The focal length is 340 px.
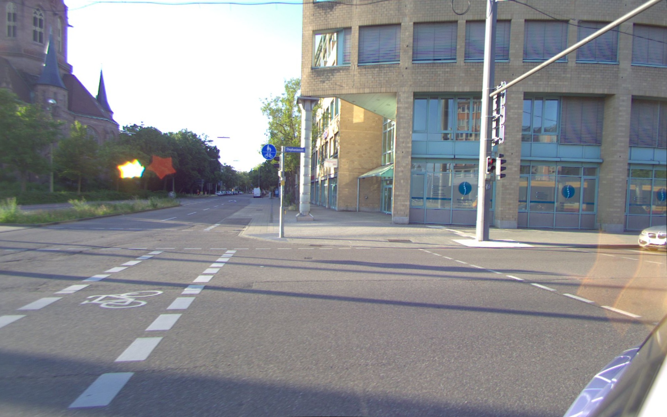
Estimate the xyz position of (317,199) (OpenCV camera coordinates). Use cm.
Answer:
(-153, -57, 4590)

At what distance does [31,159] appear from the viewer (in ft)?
117

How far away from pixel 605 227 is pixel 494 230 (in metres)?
6.96

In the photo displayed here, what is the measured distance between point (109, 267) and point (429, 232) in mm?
11700

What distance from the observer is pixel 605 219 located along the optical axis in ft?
58.7

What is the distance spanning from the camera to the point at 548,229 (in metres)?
16.5

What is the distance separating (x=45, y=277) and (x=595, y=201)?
22.7 metres

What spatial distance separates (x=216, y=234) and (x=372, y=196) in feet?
60.2

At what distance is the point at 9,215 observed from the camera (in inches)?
537

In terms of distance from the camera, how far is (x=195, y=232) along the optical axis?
1386 cm

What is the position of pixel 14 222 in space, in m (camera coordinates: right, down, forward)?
(-12.28, 0.68, 13.44)

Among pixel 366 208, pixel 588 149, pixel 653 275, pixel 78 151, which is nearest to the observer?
pixel 653 275

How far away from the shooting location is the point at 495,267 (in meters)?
8.09

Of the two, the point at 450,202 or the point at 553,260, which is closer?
the point at 553,260

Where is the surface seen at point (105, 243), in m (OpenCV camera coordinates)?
(-6.32, 1.07, 9.75)

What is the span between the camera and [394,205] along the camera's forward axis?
18428mm

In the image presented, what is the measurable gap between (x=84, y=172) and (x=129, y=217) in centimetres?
3462

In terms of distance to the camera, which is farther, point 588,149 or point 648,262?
point 588,149

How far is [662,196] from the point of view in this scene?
61.1ft

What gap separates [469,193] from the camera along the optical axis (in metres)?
18.6

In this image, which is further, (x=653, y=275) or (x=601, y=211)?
(x=601, y=211)

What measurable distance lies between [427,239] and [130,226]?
12449 millimetres

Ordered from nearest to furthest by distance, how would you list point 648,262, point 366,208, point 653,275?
1. point 653,275
2. point 648,262
3. point 366,208
